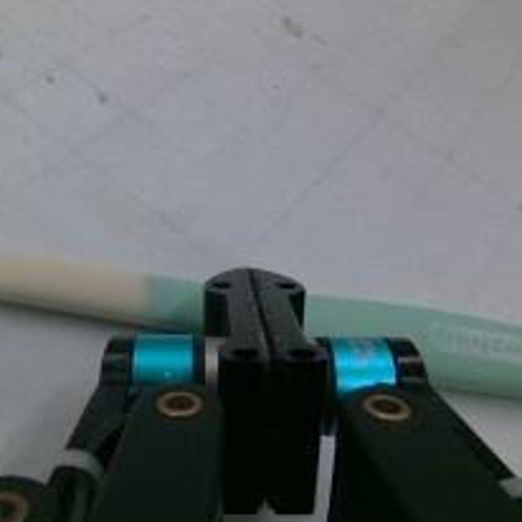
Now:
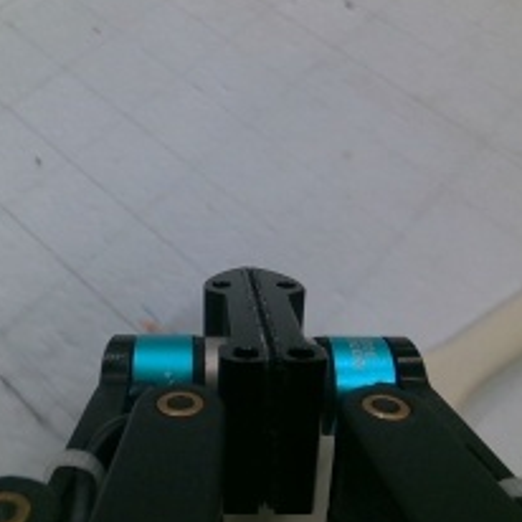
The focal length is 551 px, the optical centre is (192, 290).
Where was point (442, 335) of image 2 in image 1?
out of view
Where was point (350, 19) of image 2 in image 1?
[100, 116]
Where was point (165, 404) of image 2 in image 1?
on the gripper
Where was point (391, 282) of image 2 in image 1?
hidden
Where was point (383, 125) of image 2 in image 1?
[116, 250]
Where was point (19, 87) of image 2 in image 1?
out of view
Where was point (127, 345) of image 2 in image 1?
on the gripper
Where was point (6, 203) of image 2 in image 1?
out of view
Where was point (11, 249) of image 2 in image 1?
out of view
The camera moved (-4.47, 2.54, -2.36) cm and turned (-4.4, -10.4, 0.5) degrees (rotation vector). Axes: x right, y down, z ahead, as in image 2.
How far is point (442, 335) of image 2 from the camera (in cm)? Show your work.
In image 1: out of view, so can't triangulate
Estimated depth ~ 11.7 cm
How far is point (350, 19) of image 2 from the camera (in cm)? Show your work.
In image 1: (100, 116)
Lens distortion: small
With the camera's turn undone = (100, 116) rotated by (4.4, 10.4, -0.5) degrees = (198, 71)
Disparity in x = 198 - 350 = -152 px
Pixels from centre = 198 - 192 = 6 px
Depth = (focal length * move right - pixels from centre * move ahead) / disparity = (551 * (-4.47) - 6 * (-2.36)) / (-152) = (-2462.97 - (-14.16)) / (-152) = -2448.81 / (-152) = 16.1 cm
